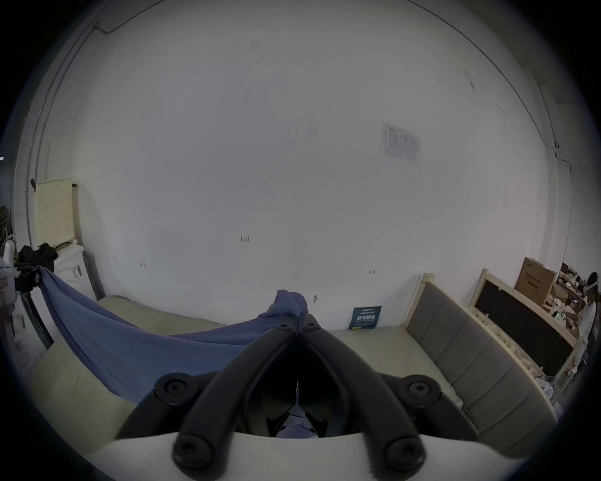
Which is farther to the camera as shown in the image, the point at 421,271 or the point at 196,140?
the point at 421,271

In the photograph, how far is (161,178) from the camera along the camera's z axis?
0.638 meters

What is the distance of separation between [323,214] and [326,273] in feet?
0.918

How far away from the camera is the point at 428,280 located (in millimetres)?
787

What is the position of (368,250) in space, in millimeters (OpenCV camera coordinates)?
(322, 48, 804)

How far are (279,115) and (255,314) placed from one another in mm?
948

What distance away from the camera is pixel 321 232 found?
0.764m

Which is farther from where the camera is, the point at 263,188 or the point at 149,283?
the point at 149,283

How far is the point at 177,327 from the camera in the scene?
0.708 metres

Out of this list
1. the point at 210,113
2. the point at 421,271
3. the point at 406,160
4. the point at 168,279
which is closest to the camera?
the point at 210,113

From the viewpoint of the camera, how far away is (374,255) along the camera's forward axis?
81.3cm

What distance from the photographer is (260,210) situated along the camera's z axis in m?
0.720

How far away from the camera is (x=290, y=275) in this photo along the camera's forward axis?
2.653 feet

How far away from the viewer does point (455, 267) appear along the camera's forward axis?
35.17 inches

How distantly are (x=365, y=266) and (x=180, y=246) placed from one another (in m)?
0.911

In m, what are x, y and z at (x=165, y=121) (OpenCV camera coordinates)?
(-0.648, -0.570, 0.559)

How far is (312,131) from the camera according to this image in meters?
0.644

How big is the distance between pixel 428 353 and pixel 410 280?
1.388ft

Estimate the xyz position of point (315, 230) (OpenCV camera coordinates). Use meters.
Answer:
(0.062, -0.043, 0.760)

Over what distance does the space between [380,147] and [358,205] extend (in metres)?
0.291

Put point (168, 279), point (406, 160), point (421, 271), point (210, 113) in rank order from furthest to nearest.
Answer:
point (421, 271) → point (168, 279) → point (406, 160) → point (210, 113)

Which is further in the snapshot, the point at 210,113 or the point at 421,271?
the point at 421,271

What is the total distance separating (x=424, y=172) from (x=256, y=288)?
1020 millimetres
